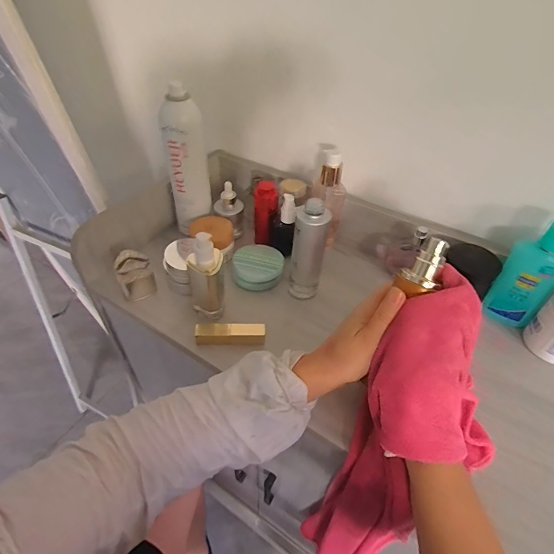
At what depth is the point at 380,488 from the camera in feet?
1.092

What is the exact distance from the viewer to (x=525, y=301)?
0.433 m

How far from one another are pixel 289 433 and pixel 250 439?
39 mm

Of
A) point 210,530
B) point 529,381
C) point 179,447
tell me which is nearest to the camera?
point 179,447

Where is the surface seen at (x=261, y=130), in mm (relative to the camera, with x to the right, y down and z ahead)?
(-26, -245, 580)

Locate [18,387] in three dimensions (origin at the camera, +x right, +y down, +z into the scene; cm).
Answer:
(-92.0, 39.2, 123.1)

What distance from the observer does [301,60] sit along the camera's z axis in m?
0.506

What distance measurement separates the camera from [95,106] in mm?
1158

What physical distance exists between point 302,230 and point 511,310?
0.961 ft

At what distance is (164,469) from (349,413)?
19.0cm

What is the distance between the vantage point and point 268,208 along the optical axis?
0.526 meters

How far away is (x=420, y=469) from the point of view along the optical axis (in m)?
0.304

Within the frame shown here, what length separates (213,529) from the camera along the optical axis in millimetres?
976

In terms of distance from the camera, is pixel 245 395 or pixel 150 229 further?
pixel 150 229

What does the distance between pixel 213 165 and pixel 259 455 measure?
48.0 centimetres

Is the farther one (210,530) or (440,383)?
(210,530)

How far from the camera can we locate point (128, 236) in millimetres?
522

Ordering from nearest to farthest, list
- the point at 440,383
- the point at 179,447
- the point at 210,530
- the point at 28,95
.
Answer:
1. the point at 440,383
2. the point at 179,447
3. the point at 28,95
4. the point at 210,530

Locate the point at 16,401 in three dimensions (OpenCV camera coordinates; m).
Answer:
(-0.921, 0.440, 1.225)

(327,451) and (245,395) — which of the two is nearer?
(245,395)

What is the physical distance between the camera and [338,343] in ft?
1.095

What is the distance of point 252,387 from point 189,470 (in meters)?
0.104

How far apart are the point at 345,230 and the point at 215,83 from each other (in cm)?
31.1
